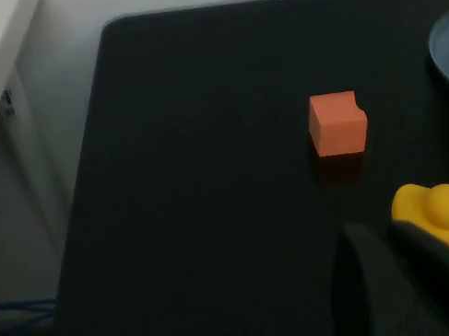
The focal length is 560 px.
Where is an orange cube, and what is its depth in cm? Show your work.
Location: (336, 121)
Edge pixels: (334, 93), (341, 154)
Span in the image = √((341 − 334)² + (154 − 93)²) = 61 px
Physical span ≈ 5.0 cm
Depth = focal length × physical span / span in the image = 560 × 5.0 / 61 = 45.9 cm
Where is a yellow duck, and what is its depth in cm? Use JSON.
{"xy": [431, 209], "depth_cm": 36.8}
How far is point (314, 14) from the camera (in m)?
0.624
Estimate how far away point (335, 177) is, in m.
0.435
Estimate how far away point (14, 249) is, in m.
0.918
